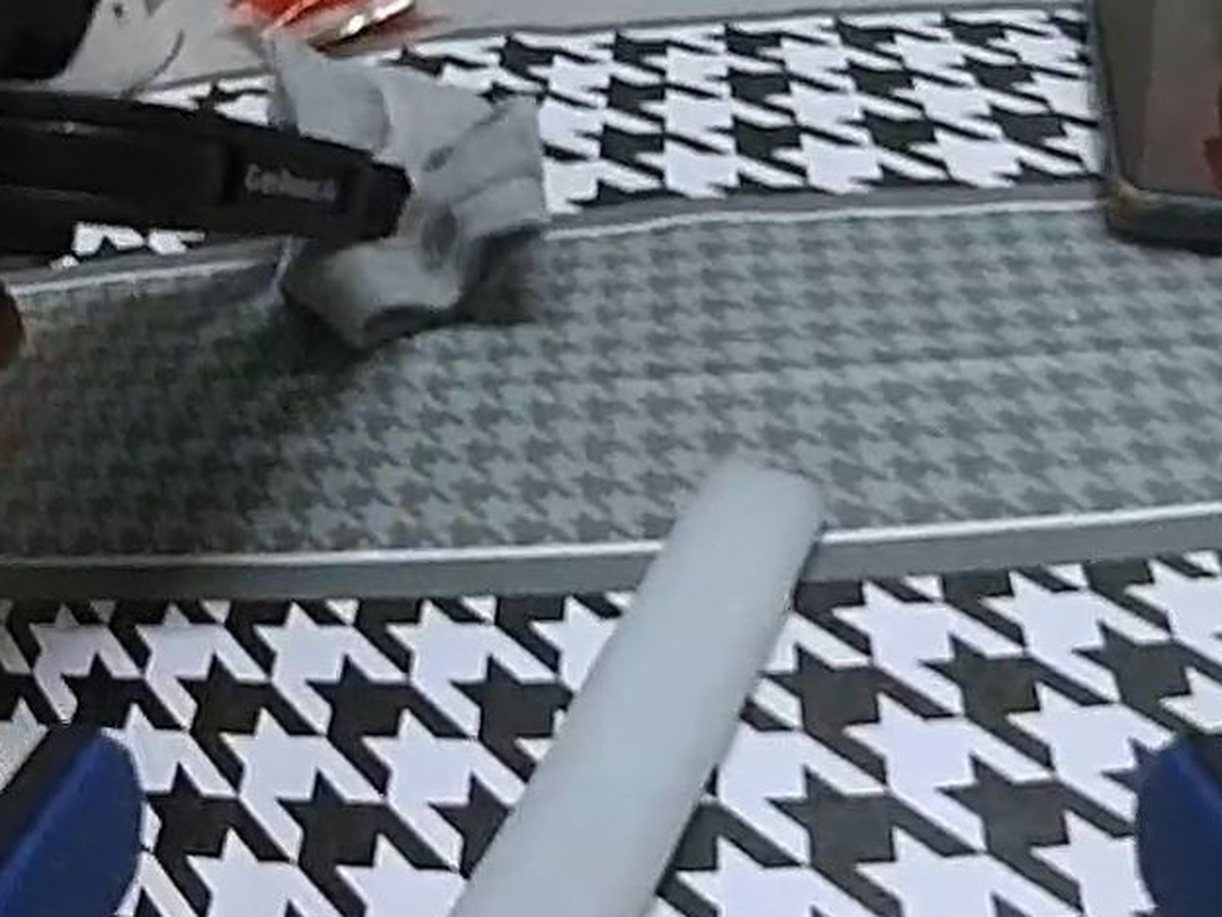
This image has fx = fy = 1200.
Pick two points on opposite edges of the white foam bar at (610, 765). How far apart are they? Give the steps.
Actual size: about 2.1 cm
Endpoints: (556, 738), (695, 807)
Apparent size = sqrt((695 - 556)^2 + (807 - 738)^2) = 155 px
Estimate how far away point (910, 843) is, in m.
0.155
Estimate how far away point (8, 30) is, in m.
0.146
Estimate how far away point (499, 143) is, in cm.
26.0
